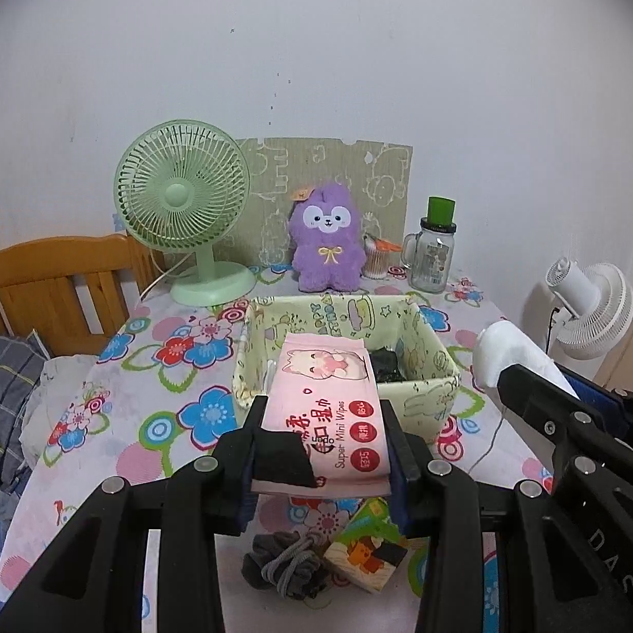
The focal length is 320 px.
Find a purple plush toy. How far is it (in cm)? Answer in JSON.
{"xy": [328, 245], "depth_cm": 57.3}
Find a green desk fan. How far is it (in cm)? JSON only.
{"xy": [183, 197], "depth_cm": 40.0}
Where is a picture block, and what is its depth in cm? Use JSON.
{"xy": [366, 548], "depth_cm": 19.6}
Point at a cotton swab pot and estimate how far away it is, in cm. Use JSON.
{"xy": [377, 261], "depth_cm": 63.9}
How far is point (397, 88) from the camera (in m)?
0.517
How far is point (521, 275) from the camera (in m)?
0.777
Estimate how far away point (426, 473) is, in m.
0.077
